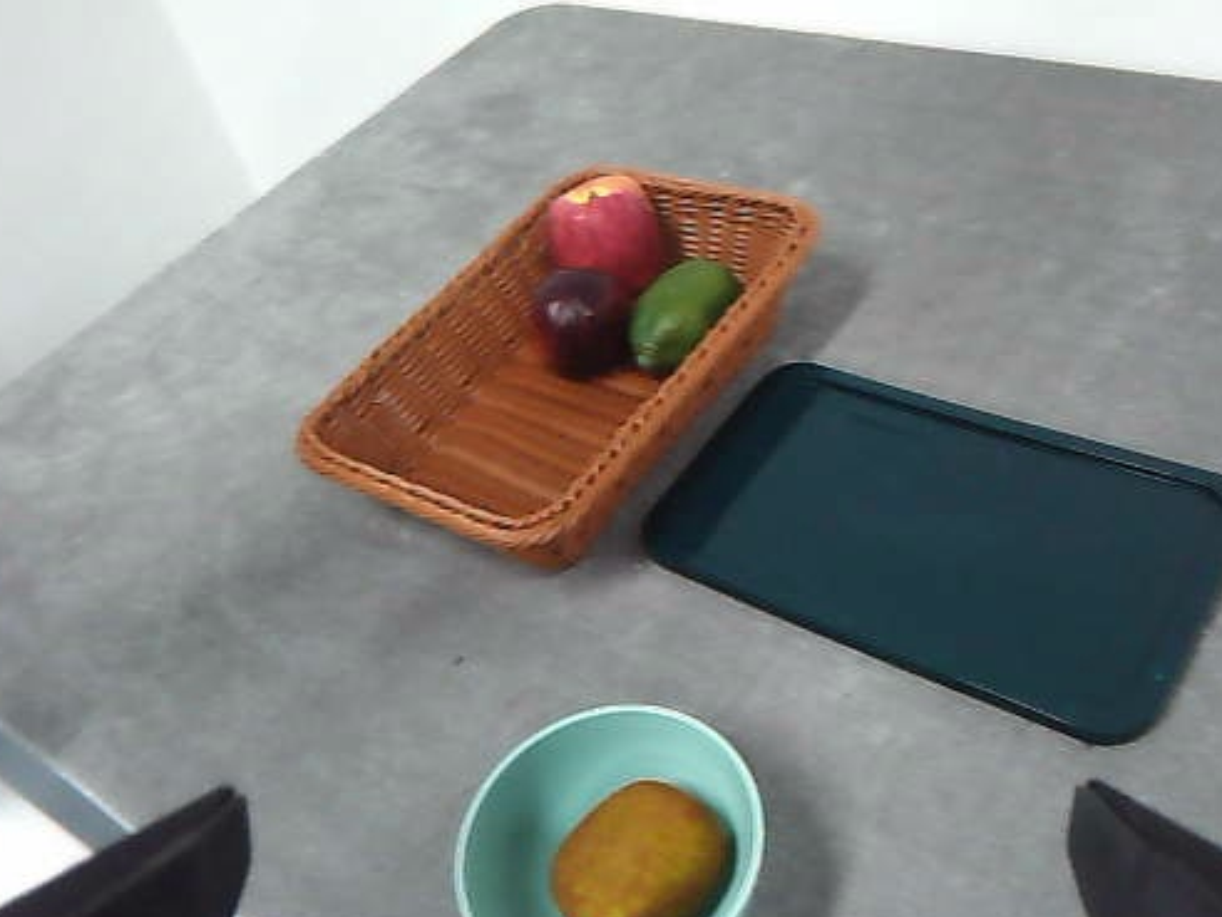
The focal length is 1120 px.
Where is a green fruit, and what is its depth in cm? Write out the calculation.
Pixel: (686, 314)
Opposite edges: (633, 356), (722, 267)
Apparent size = sqrt((722 - 633)**2 + (356 - 267)**2) = 126 px
Real size ~ 7.2 cm
Distance from the camera = focal length * real size / apparent size = 1120 * 7.2 / 126 = 64.0 cm
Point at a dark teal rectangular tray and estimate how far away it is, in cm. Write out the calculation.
Pixel: (950, 542)
Opposite edges: (715, 431), (1203, 629)
Apparent size = sqrt((1203 - 715)**2 + (629 - 431)**2) = 527 px
Real size ~ 26.9 cm
Distance from the camera = focal length * real size / apparent size = 1120 * 26.9 / 527 = 57.2 cm
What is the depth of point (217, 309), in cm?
83.0
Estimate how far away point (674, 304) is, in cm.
62.6
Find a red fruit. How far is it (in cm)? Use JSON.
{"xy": [607, 219], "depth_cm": 66.9}
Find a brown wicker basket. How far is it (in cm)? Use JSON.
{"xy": [468, 416], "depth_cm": 67.9}
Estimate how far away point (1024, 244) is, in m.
0.695
